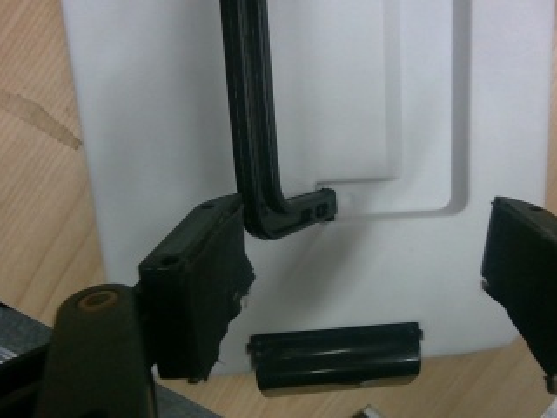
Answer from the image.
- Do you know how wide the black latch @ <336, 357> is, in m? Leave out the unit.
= 0.024
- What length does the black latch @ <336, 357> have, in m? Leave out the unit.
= 0.068
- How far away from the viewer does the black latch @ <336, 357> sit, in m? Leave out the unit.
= 0.150
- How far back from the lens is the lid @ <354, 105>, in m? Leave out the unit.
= 0.143
